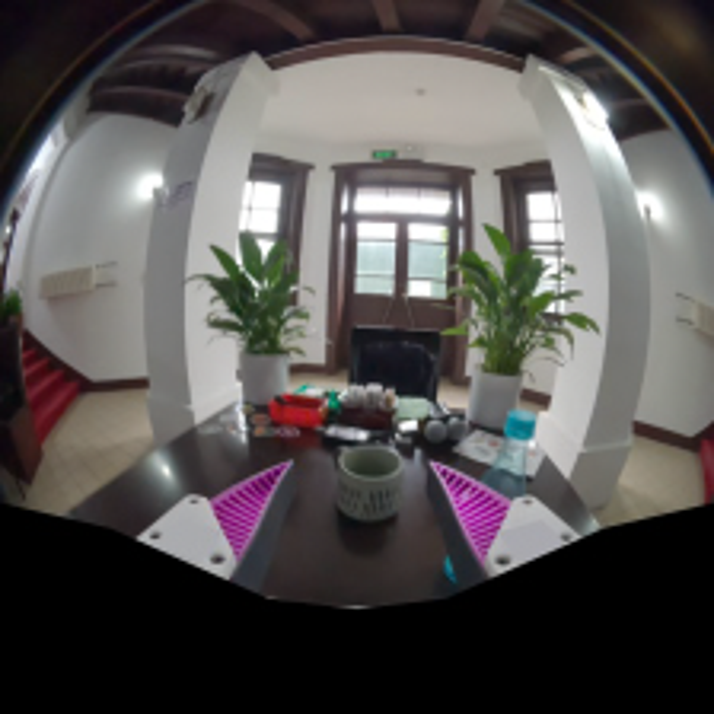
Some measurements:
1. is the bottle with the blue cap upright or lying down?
Standing upright
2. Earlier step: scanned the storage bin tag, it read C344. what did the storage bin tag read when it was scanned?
C344
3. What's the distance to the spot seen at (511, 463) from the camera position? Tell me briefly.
Approximately 0.23m.
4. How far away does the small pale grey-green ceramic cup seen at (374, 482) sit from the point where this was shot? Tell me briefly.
About 0.36m.
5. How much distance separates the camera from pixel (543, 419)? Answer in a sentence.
It's roughly 1.41m from the lens.
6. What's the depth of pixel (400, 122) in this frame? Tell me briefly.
Maybe 2.41m.
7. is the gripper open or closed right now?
The gripper is open.
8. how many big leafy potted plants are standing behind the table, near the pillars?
There are two.
